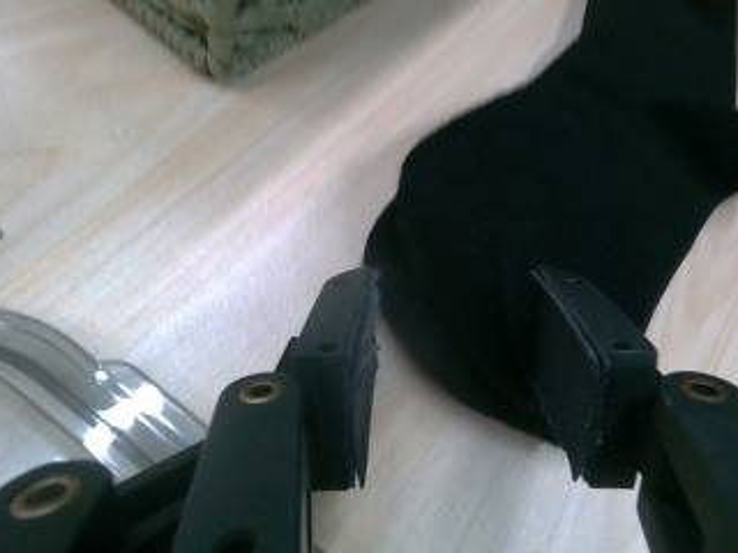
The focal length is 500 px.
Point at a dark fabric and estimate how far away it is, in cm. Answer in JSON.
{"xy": [577, 178], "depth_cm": 16.8}
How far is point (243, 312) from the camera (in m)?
0.117
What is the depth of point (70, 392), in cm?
9.7
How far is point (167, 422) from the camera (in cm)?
10.0
